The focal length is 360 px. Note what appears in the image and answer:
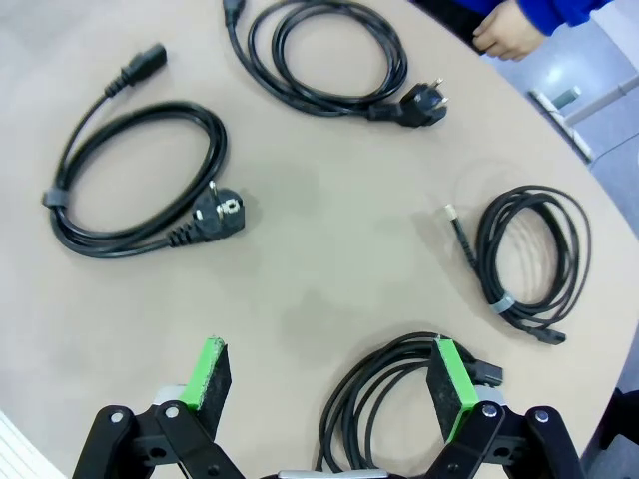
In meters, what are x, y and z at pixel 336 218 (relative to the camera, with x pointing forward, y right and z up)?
(0.286, 0.013, 0.023)

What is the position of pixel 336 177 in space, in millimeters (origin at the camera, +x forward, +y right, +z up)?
(291, 13, 57)

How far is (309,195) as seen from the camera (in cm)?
28.5

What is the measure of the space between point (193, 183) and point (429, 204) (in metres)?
0.197

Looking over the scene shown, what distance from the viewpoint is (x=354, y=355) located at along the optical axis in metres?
0.275

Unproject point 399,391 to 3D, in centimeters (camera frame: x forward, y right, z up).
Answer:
(27.7, 6.5, -11.9)

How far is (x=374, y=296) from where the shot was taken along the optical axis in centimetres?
28.4

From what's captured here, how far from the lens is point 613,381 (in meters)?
0.323

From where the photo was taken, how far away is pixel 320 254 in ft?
0.920

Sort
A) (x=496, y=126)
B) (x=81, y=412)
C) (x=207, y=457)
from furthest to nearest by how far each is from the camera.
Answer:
1. (x=496, y=126)
2. (x=81, y=412)
3. (x=207, y=457)

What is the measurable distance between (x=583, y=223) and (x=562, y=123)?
5.298ft

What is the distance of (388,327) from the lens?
28.2cm

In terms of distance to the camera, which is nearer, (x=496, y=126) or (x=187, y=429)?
(x=187, y=429)

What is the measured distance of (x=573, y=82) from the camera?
1.561 m

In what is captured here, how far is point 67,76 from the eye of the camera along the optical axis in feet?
0.851

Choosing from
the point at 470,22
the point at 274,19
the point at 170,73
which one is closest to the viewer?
the point at 170,73

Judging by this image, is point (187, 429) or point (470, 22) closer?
point (187, 429)

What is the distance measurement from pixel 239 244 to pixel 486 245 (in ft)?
0.681

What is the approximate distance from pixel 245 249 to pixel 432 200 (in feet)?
0.539

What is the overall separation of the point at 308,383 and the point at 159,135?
0.769 ft

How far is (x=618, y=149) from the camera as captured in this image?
1563 mm

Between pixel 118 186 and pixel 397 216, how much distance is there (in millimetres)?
233
